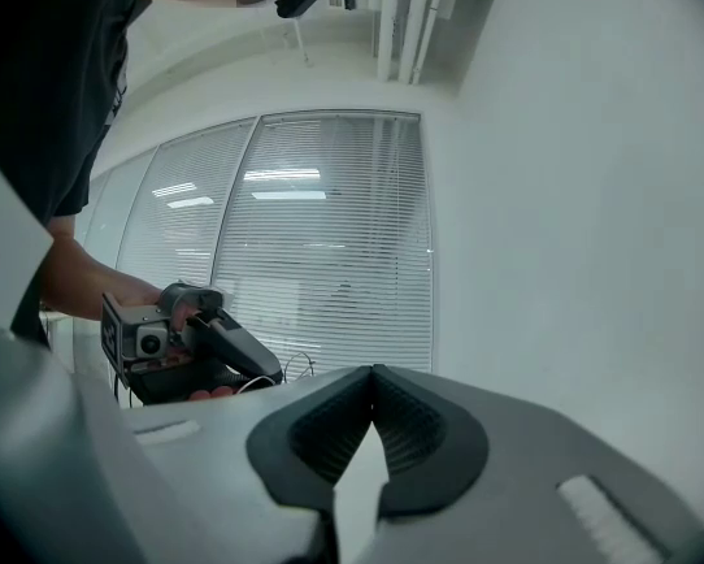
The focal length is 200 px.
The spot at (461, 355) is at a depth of sixty-seven centimetres.
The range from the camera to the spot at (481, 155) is sixty-nine centimetres.
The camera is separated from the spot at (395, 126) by ninety-three centimetres.
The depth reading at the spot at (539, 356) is forty-two centimetres.
